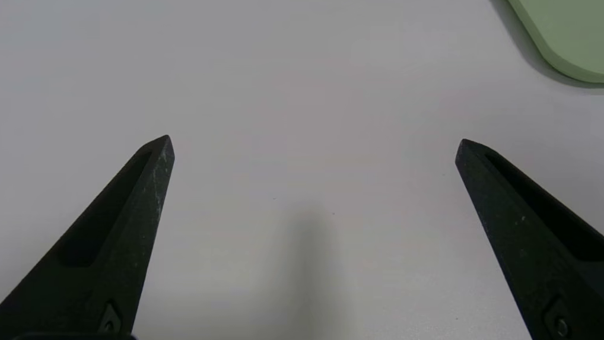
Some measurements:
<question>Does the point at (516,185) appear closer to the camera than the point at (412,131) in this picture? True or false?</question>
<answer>True</answer>
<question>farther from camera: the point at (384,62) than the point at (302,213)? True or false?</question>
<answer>True</answer>
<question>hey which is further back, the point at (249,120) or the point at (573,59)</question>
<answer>The point at (573,59)</answer>
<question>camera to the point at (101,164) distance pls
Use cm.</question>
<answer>21.6 centimeters</answer>
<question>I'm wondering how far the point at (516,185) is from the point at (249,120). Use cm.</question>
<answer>16.8 centimeters</answer>
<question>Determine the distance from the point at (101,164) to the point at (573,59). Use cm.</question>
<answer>32.8 centimeters</answer>
